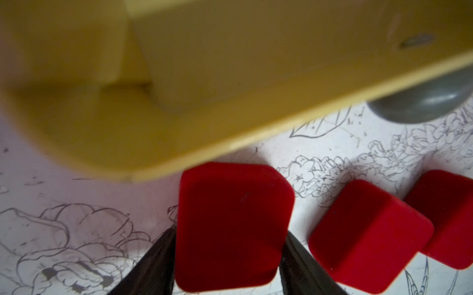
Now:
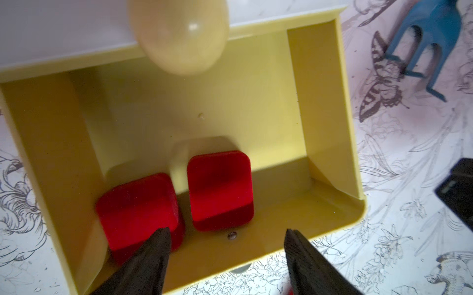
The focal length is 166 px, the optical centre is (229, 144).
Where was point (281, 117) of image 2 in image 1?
out of view
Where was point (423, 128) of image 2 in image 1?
out of view
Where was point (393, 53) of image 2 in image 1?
out of view
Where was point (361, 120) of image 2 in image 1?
out of view
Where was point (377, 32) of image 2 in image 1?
out of view
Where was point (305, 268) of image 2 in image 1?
on the gripper
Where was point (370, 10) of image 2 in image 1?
out of view
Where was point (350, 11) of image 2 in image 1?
out of view
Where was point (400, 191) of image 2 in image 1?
out of view
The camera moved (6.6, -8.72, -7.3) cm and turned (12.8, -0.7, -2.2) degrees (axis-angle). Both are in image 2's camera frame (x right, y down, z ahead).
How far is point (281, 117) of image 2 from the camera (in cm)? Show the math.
In image 1: out of view, so can't triangulate
Estimated depth ≈ 16.3 cm
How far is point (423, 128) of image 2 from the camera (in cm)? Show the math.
In image 1: out of view, so can't triangulate
Estimated depth ≈ 19.0 cm
